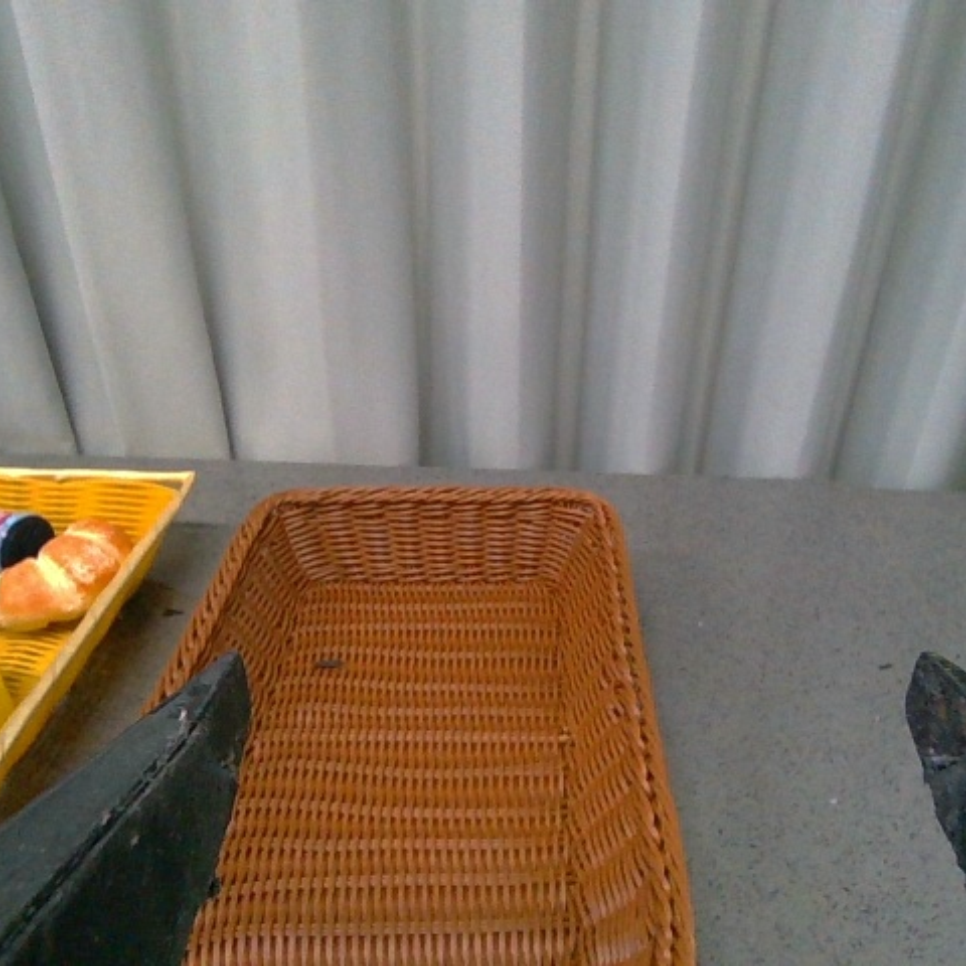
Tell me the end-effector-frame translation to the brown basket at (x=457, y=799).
left: 1.1in, down: 10.4in, forward: 7.6in
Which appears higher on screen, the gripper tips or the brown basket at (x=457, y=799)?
the gripper tips
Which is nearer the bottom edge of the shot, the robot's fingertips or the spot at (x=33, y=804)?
the spot at (x=33, y=804)
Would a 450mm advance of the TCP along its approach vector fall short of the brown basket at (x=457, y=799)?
no
